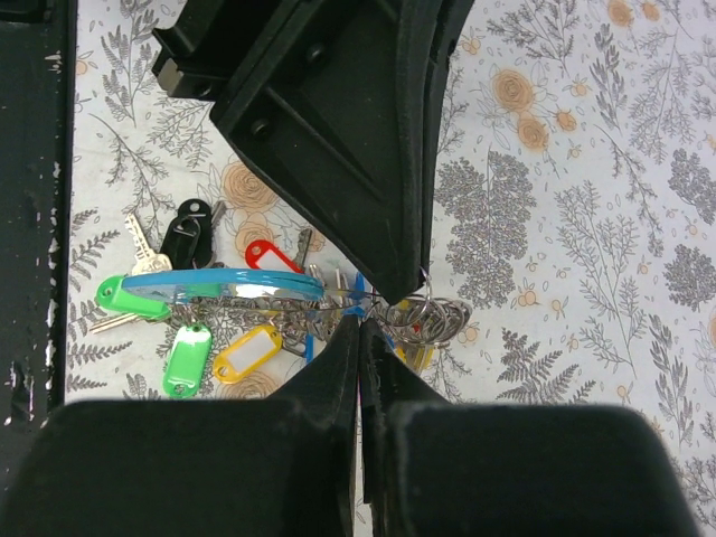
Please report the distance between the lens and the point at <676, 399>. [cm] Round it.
36
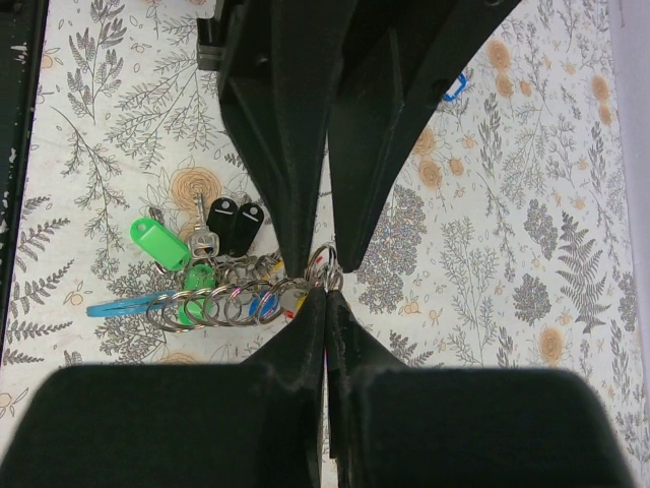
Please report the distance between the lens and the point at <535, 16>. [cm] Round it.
53
